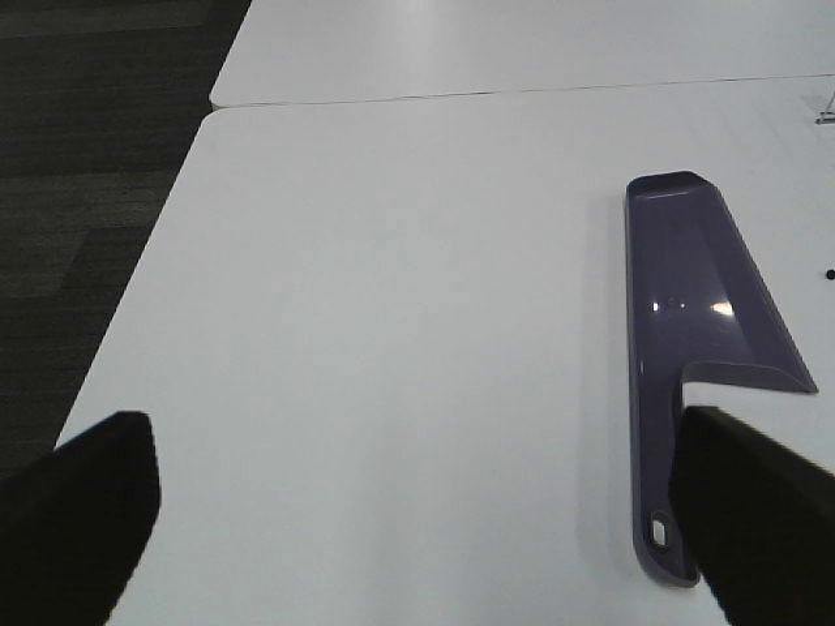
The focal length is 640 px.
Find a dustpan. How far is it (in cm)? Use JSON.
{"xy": [692, 300], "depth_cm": 47.0}
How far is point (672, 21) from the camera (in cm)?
73.4
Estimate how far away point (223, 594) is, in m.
0.364
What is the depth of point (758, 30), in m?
0.711
